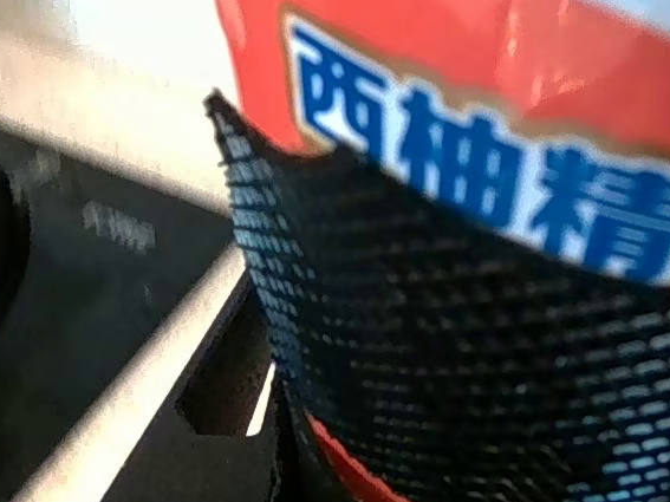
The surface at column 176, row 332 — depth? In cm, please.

26.0 centimeters

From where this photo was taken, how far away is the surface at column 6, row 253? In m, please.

0.294 meters

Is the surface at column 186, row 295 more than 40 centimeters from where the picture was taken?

Nope

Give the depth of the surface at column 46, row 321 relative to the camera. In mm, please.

271 millimeters

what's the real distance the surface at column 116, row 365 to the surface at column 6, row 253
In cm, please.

7.3 centimeters

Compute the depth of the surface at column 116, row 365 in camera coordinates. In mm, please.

255 millimeters

